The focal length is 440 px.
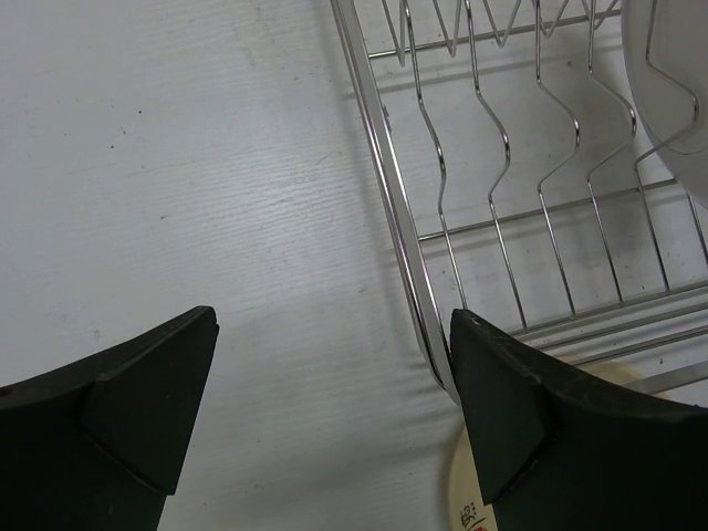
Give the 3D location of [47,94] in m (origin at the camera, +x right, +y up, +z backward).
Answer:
(-0.176, 0.103, -0.254)

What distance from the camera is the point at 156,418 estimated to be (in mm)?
105

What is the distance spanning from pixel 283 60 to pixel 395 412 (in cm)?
22.3

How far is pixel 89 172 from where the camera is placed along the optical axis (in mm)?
251

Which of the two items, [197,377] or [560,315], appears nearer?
[197,377]

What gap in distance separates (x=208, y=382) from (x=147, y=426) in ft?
0.49

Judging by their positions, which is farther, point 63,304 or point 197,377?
point 63,304

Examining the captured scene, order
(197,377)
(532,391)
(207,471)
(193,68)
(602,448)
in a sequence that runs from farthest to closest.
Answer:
(193,68)
(207,471)
(197,377)
(532,391)
(602,448)

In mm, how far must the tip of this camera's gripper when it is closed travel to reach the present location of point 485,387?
58

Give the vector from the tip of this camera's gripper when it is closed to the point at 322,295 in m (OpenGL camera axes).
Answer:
(-0.008, 0.002, -0.104)

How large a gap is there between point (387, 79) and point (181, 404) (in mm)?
230

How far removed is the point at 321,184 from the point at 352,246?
0.137 ft

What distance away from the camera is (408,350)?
0.25 m

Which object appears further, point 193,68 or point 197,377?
point 193,68

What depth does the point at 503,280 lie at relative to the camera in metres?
0.26

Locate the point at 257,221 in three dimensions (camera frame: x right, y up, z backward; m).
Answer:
(-0.052, 0.028, -0.255)

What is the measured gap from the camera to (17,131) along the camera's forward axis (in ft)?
0.82

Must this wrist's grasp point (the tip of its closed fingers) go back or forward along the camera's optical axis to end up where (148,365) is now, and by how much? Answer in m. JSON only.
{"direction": "back", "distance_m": 0.049}

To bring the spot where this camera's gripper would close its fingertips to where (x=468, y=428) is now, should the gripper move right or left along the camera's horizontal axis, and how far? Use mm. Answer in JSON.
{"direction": "right", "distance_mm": 42}

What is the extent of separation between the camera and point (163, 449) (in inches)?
4.29

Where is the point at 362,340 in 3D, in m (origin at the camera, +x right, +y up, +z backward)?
(0.010, -0.041, -0.253)

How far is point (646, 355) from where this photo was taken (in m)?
0.27

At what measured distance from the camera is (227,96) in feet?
0.86

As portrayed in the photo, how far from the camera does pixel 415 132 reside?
0.883ft

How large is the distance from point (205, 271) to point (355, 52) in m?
0.17

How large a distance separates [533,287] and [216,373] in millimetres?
195

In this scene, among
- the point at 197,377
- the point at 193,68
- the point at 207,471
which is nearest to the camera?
the point at 197,377
